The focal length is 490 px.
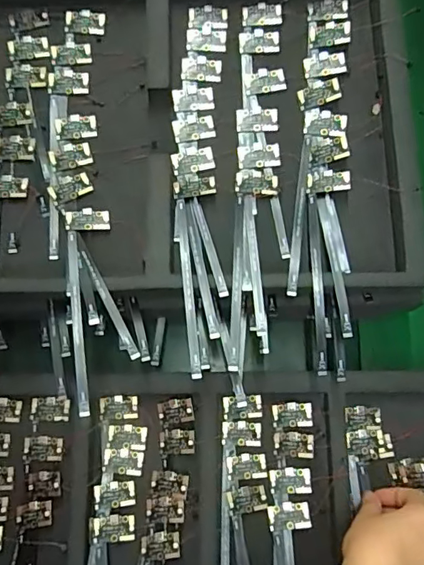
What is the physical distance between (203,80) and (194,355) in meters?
0.263

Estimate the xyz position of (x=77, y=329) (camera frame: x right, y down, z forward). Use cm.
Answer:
(-10.6, 3.7, 39.0)

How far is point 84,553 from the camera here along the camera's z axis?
1.411 ft

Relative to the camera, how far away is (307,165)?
1.457 ft

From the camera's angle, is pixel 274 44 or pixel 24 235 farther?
pixel 274 44

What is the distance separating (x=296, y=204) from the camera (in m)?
0.427

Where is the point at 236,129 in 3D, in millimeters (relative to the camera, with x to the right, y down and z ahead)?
(22, -139, 460)

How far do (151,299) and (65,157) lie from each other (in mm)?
151

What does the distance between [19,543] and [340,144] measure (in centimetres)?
45.8

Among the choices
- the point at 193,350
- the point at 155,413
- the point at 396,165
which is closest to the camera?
the point at 193,350

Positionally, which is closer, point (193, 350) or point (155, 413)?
point (193, 350)

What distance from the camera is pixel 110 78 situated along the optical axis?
0.475 meters

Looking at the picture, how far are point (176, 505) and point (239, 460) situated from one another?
69mm

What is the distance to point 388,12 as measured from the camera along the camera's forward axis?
1.505ft

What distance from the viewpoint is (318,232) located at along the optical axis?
0.411m

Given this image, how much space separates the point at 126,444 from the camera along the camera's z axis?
45.6cm

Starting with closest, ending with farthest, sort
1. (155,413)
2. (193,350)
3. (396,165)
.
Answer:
(193,350), (396,165), (155,413)

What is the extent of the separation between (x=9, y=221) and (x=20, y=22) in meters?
0.201

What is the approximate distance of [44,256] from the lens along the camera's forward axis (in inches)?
16.90

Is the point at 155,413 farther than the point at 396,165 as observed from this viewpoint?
Yes

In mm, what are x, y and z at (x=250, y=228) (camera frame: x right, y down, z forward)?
(32, -45, 420)

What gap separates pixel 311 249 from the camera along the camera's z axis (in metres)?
0.404

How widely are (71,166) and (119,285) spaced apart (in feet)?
0.429
